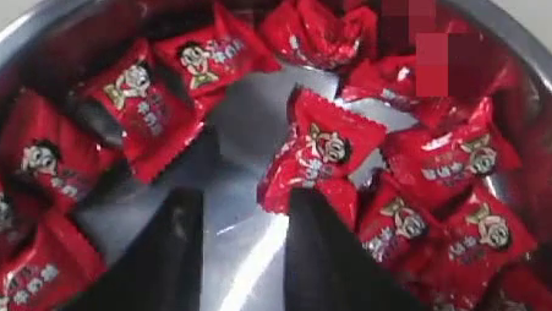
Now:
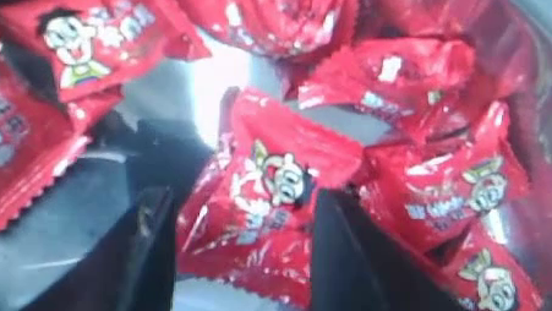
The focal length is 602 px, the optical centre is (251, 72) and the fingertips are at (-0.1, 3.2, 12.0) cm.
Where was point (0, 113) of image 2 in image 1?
[156, 103]
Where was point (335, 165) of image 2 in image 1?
[367, 139]
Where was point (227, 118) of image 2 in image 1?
[292, 109]
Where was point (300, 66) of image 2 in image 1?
[343, 75]
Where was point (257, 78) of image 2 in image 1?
[314, 84]
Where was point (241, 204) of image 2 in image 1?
[303, 163]
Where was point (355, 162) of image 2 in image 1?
[381, 138]
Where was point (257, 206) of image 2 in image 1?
[313, 163]
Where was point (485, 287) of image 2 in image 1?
[484, 228]
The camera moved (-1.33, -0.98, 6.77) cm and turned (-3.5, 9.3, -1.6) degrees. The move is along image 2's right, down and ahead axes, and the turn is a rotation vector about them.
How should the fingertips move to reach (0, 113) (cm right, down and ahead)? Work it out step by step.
Match in image 1: (156, 103)
Lens distortion: small
Corrected for the turn = (156, 103) rotated by (3.5, -9.3, 1.6) degrees = (52, 62)
Disparity in x = 52 - 0 = 52 px
Pixels from centre = 52 - 251 = -199 px
Depth = (focal length * move right - pixels from centre * move ahead) / disparity = (602 * (-1.33) - (-199) * 6.77) / 52 = (-800.66 - (-1347.23)) / 52 = 546.57 / 52 = 10.5 cm
Right of the camera = (x - centre x) * depth / focal length = (0 - 251) * 10.5 / 602 = -4.4 cm
Down from the camera = (y - centre y) * depth / focal length = (113 - 72) * 10.5 / 602 = 0.7 cm
From the fingertips = (right, down, depth) - fingertips = (-4.4, 0.7, 10.5) - (-0.1, 3.2, 12.0) = (-4.3, -2.5, -1.5) cm
Is that point where the fingertips would close? no
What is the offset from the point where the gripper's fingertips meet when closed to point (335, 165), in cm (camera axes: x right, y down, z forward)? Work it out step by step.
Match in image 1: (367, 139)
Lens distortion: small
Corrected for the turn = (367, 139) rotated by (3.5, -9.3, 1.6) degrees = (266, 103)
Disparity in x = 266 - 335 = -69 px
Pixels from centre = 266 - 251 = 15 px
Depth = (focal length * move right - pixels from centre * move ahead) / disparity = (602 * (-1.33) - 15 * 6.77) / (-69) = (-800.66 - 101.55) / (-69) = -902.21 / (-69) = 13.1 cm
Right of the camera = (x - centre x) * depth / focal length = (335 - 251) * 13.1 / 602 = 1.8 cm
Down from the camera = (y - centre y) * depth / focal length = (165 - 72) * 13.1 / 602 = 2.0 cm
From the fingertips = (right, down, depth) - fingertips = (1.8, 2.0, 13.1) - (-0.1, 3.2, 12.0) = (1.9, -1.2, 1.1) cm
Is that point where the fingertips would close? maybe
